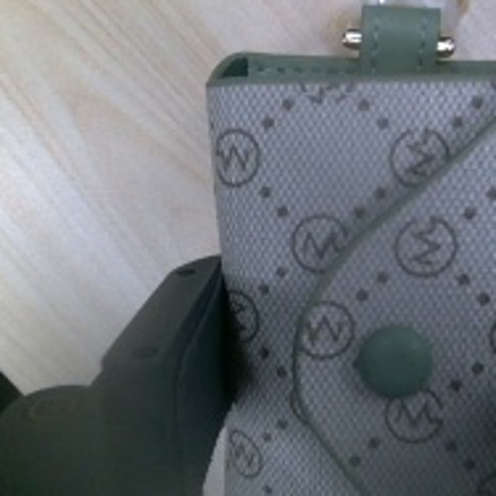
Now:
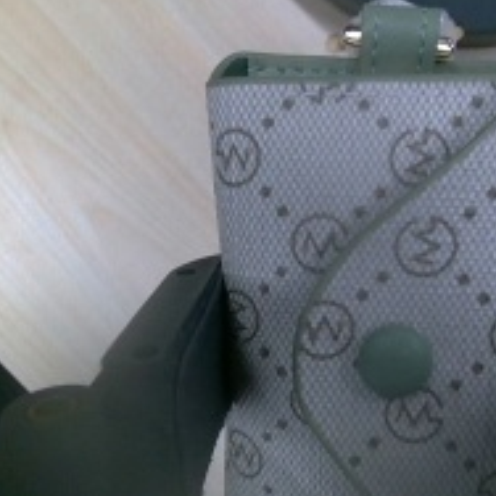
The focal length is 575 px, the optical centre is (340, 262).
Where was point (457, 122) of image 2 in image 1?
moved
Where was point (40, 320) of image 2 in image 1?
out of view
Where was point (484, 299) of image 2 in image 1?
moved
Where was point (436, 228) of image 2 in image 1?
moved
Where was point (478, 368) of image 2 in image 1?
moved
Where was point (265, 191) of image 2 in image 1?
moved
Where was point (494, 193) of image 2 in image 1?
moved
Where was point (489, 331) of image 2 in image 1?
moved
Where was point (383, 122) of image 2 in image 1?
moved
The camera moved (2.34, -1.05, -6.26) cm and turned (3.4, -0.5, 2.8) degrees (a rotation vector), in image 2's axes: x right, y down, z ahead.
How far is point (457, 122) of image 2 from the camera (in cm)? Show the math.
Same point in image 1: it moved, so can't triangulate
Depth ≈ 7.5 cm
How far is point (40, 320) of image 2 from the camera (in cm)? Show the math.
Same point in image 1: out of view, so can't triangulate
Depth ≈ 21.7 cm
